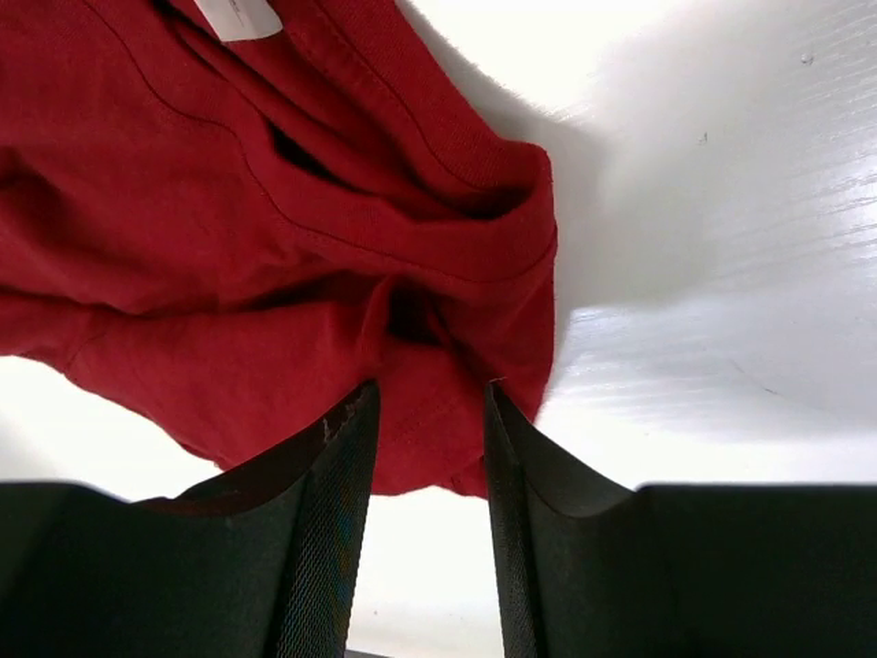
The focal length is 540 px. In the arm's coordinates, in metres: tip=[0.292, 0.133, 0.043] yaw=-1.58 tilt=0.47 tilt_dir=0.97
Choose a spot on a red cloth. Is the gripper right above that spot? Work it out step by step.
Red cloth: pixel (214, 270)
Spot straight below the gripper: (442, 375)
Error right in the image ≈ -0.088 m
Error up in the image ≈ 0.011 m
Image right, in the arm's axes = (cos(yaw), sin(yaw)) = (cos(-1.58), sin(-1.58)) = (-0.009, -1.000)
Image up, in the arm's axes = (-sin(yaw), cos(yaw)) = (1.000, -0.009)
Move = error right × image right + error up × image up = -0.088 × (-0.009, -1.000) + 0.011 × (1.000, -0.009) = (0.012, 0.088) m
Target = tip + move = (0.292, 0.133) + (0.012, 0.088) = (0.304, 0.221) m
Length of the move = √(0.012² + 0.088²) = 0.089 m
Lined up (within 0.02 m)? 0.089 ≥ 0.02, so no
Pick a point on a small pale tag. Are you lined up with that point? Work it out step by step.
Small pale tag: pixel (226, 21)
Spot straight below the gripper: (442, 375)
Error right in the image ≈ -0.058 m
Error up in the image ≈ 0.087 m
Image right, in the arm's axes = (cos(yaw), sin(yaw)) = (cos(-1.58), sin(-1.58)) = (-0.009, -1.000)
Image up, in the arm's axes = (-sin(yaw), cos(yaw)) = (1.000, -0.009)
Move = error right × image right + error up × image up = -0.058 × (-0.009, -1.000) + 0.087 × (1.000, -0.009) = (0.088, 0.057) m
Target = tip + move = (0.292, 0.133) + (0.088, 0.057) = (0.380, 0.190) m
Length of the move = √(0.088² + 0.057²) = 0.105 m
Lined up (within 0.02 m)? 0.105 ≥ 0.02, so no
